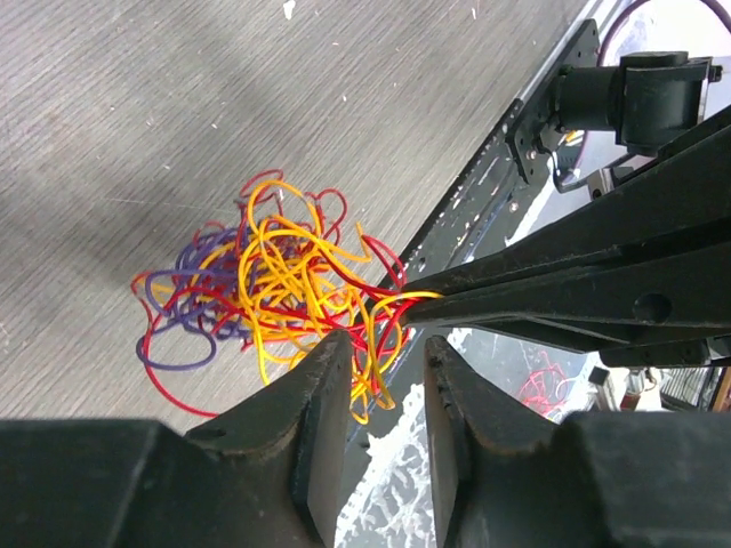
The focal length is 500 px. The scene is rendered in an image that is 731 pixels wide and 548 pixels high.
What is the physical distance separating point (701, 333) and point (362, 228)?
0.254 m

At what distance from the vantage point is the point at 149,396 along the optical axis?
0.915 ft

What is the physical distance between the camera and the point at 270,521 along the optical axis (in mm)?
59

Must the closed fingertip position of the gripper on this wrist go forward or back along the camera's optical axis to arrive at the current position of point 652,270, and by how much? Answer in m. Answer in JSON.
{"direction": "back", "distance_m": 0.022}

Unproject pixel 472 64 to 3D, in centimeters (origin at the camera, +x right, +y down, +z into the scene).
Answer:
(9.1, -17.7, 41.2)

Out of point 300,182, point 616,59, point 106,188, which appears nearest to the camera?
point 106,188

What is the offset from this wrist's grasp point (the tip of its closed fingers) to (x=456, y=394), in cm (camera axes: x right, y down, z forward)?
(1.1, 0.3, -5.9)

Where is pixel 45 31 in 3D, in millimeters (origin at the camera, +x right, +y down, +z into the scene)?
(-133, -101, 212)

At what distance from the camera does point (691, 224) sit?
0.121m

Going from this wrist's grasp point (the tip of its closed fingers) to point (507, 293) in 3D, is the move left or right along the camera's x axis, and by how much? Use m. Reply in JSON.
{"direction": "right", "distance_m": 0.038}

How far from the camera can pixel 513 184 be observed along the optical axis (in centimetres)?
49.6

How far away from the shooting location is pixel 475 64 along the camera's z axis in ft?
1.363

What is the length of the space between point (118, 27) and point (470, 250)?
33.0 cm

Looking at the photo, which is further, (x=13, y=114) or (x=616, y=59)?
(x=616, y=59)

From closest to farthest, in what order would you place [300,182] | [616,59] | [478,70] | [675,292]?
[675,292] < [300,182] < [478,70] < [616,59]

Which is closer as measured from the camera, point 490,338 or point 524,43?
point 524,43

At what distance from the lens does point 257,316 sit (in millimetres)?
185

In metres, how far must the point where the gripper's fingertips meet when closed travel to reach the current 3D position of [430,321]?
0.023

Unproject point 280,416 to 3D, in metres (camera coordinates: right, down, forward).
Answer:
(-0.014, 0.023, 0.080)

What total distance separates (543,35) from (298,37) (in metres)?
0.300

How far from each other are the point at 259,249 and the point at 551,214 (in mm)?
466

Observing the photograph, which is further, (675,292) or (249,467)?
(675,292)

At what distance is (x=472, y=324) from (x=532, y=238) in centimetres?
4.2

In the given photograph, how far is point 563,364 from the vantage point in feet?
2.270

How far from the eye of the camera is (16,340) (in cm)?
23.0

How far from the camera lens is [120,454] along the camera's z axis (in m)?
0.033

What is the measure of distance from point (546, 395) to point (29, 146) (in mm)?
635
